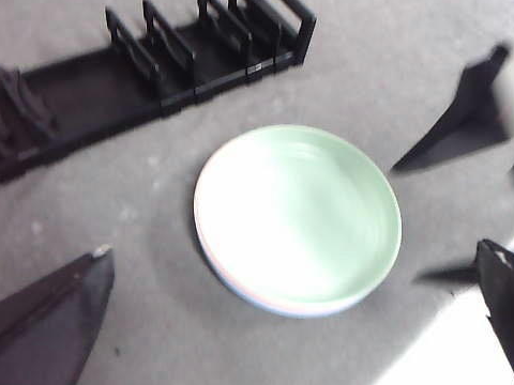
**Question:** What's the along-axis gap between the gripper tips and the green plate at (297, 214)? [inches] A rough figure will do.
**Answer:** 14

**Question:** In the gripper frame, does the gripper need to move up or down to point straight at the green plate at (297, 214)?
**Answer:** down

